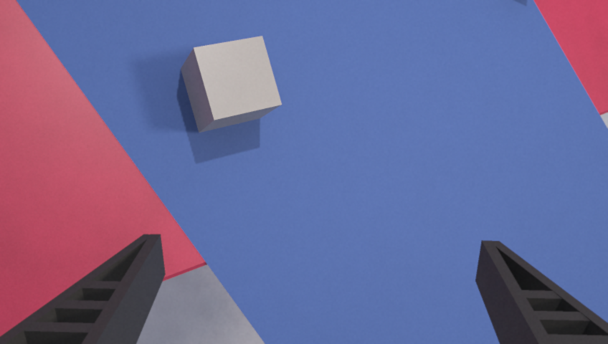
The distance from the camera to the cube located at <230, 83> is 27.5 centimetres.
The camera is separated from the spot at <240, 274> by 30.4 centimetres.
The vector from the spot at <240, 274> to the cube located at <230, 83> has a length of 10.5 centimetres.
